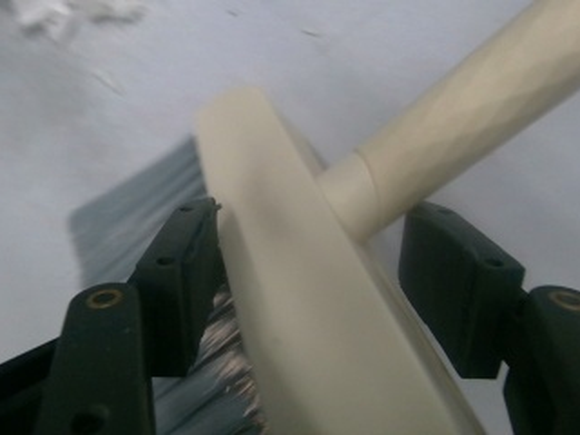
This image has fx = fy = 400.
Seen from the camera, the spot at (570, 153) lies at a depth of 15.7 cm.
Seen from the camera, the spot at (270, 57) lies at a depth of 18.4 cm.
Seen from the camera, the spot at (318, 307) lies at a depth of 7.6 cm.
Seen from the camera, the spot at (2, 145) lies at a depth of 17.7 cm.
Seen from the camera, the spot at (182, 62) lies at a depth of 18.6 cm.
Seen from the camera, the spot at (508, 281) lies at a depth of 7.3 cm.
